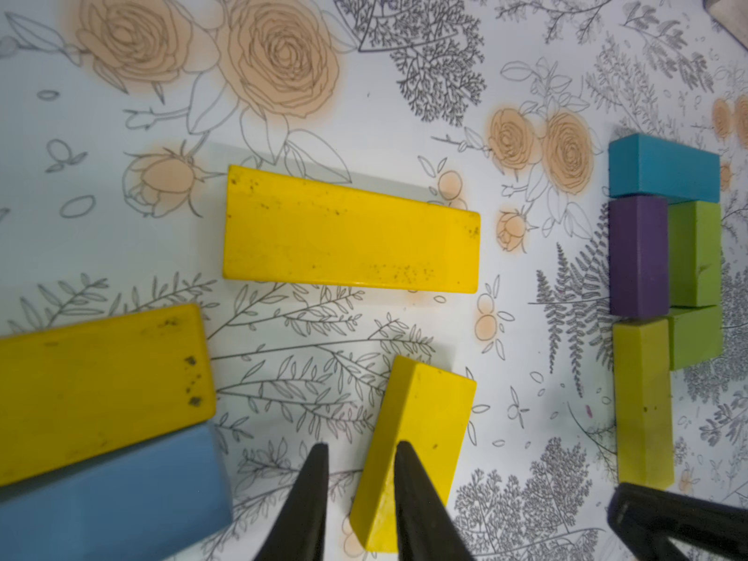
Operator: Could you tell me how far to the left or right the lime green block seen at (693, 217) is from the fingers, in inches? Answer in a sentence.
Robot: The left/right displacement of the lime green block seen at (693, 217) relative to the tool tip is 8.0 inches to the right.
Operator: What planar nudge makes the fingers point straight at the long yellow top block seen at (306, 230), in inches? Answer in a sentence.
Robot: Getting the TCP in line with the long yellow top block seen at (306, 230) takes 0.6 inches to the left and 2.3 inches up.
Operator: The purple block seen at (640, 248) sits on which side of the fingers, left or right? Answer in a sentence.
Robot: Relative to the gripper, the purple block seen at (640, 248) is on the right.
Operator: After a 1 inch push forward along its pointing axis, is the end effector still shy of the purple block seen at (640, 248)? True or false?
Robot: True.
